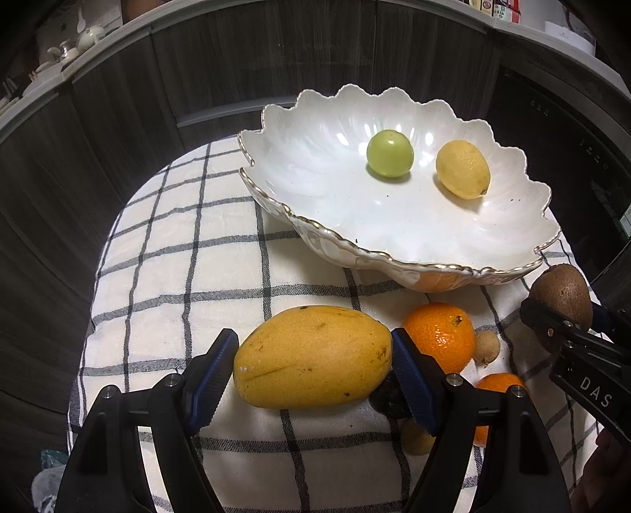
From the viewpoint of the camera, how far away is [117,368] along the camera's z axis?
13.0 centimetres

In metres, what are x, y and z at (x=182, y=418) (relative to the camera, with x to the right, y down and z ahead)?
(-0.040, 0.046, 0.056)

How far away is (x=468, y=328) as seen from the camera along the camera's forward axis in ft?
0.369

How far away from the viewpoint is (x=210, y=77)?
0.473m

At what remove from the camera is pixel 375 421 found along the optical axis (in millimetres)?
118

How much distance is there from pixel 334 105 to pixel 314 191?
13.3cm

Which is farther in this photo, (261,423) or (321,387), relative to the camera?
(261,423)

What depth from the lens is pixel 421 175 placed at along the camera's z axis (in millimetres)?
233

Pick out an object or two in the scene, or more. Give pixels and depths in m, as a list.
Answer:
- small tan fruit (487, 347): 0.121 m
- dark fruit (389, 399): 0.109 m
- lemon (462, 170): 0.178 m
- green round fruit (389, 153): 0.200 m
- checked cloth (189, 276): 0.177 m
- yellow mango (314, 357): 0.093 m

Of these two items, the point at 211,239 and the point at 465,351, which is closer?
the point at 465,351

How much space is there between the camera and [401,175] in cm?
21.8

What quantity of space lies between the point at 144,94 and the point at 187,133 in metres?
0.214

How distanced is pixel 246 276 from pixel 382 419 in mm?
136

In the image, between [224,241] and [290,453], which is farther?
[224,241]

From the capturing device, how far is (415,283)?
0.118m

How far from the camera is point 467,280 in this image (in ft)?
0.338

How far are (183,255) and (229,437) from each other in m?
0.149

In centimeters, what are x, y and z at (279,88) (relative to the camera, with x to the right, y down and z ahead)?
(-9.2, -49.8, 53.6)
